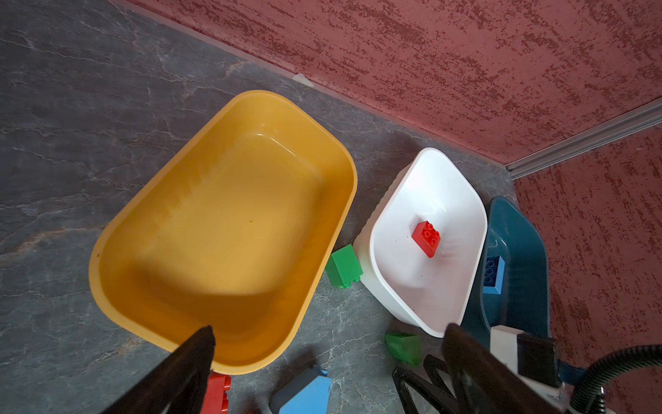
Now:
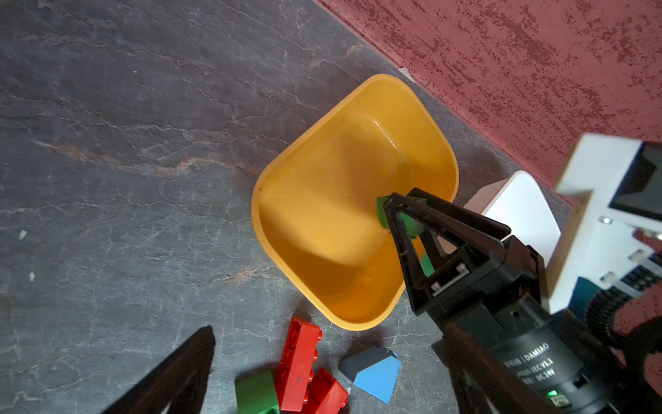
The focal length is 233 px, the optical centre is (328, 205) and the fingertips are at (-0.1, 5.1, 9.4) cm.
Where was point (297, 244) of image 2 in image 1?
[191, 290]
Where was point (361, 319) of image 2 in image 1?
[267, 353]
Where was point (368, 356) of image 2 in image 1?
[295, 384]
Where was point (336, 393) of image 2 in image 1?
out of view
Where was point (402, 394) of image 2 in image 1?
[349, 406]
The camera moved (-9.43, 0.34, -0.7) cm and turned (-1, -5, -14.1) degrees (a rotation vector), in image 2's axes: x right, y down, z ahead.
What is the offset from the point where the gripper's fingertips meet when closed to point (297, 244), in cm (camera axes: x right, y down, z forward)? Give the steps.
Same point in image 1: (191, 290)
Lens distortion: small
Corrected for the turn = (191, 290) rotated by (1, 5, 14.1) degrees = (203, 250)
Parallax in x = 203 - 297 = -94 px
Pixels from centre = 203 - 328 = -125 px
Depth = (focal length * move right - pixels from centre * move ahead) / parallax = (233 * (-9.43) - (-125) * (-0.7)) / (-94) = (-2197.19 - 87.5) / (-94) = -2284.69 / (-94) = 24.3 cm
Right of the camera ≈ -3.3 cm
Down from the camera ≈ 3.8 cm
Offset = (right, down, depth) - fingertips = (-3.3, 3.8, 24.3) - (-0.1, 5.1, 9.4) = (-3.2, -1.3, 14.9) cm
Between the fingers? no
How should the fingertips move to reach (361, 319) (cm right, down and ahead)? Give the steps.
Same point in image 1: (267, 353)
Lens distortion: small
Corrected for the turn = (267, 353) rotated by (1, 5, 14.1) degrees = (256, 328)
Parallax in x = 256 - 361 = -105 px
Pixels from centre = 256 - 328 = -72 px
Depth = (focal length * move right - pixels from centre * move ahead) / parallax = (233 * (-9.43) - (-72) * (-0.7)) / (-105) = (-2197.19 - 50.4) / (-105) = -2247.59 / (-105) = 21.4 cm
Right of the camera ≈ 3.1 cm
Down from the camera ≈ 9.8 cm
Offset = (right, down, depth) - fingertips = (3.1, 9.8, 21.4) - (-0.1, 5.1, 9.4) = (3.2, 4.7, 12.0) cm
Between the fingers? no
